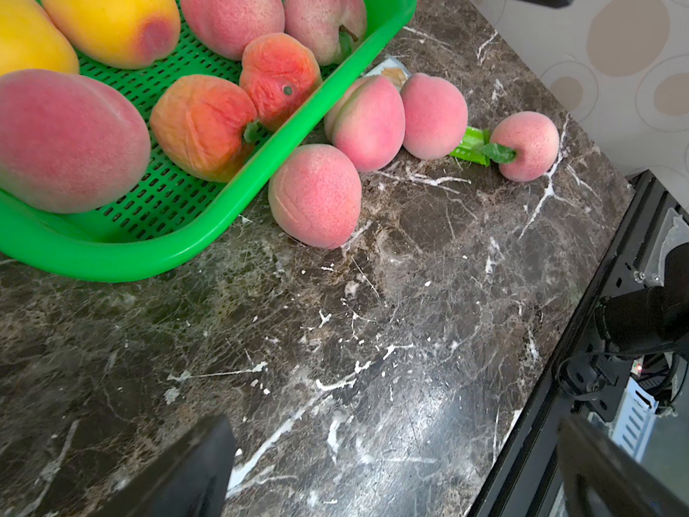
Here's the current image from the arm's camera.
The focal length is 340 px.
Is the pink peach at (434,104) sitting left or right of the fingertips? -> right
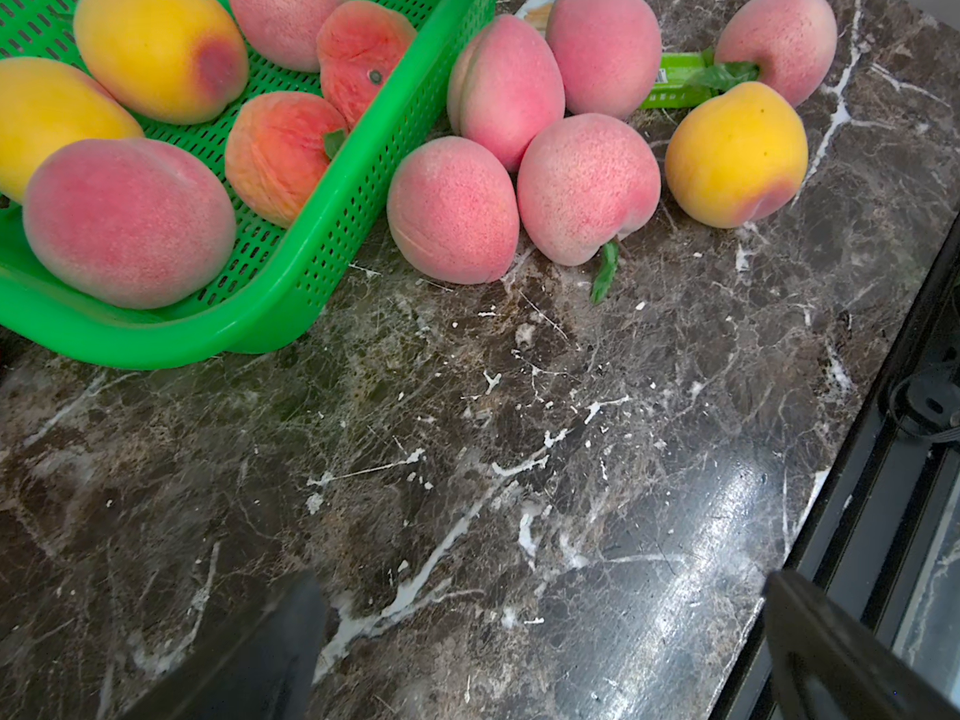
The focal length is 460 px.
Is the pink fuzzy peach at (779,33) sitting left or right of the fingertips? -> right
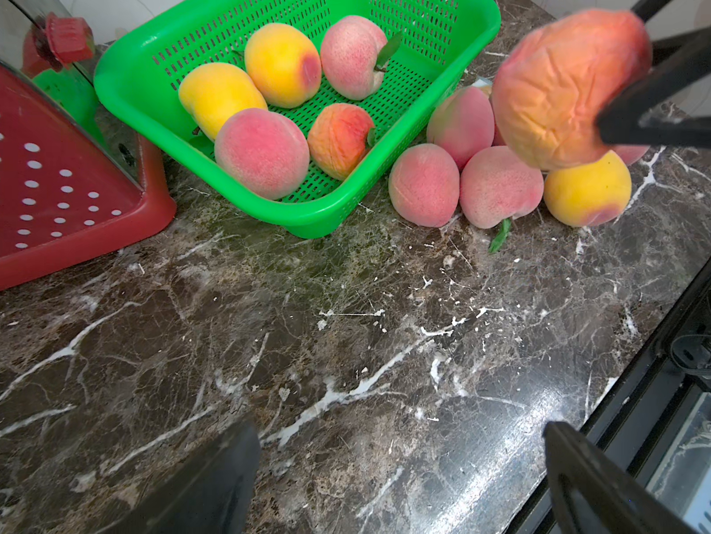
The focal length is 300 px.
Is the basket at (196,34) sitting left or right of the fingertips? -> left
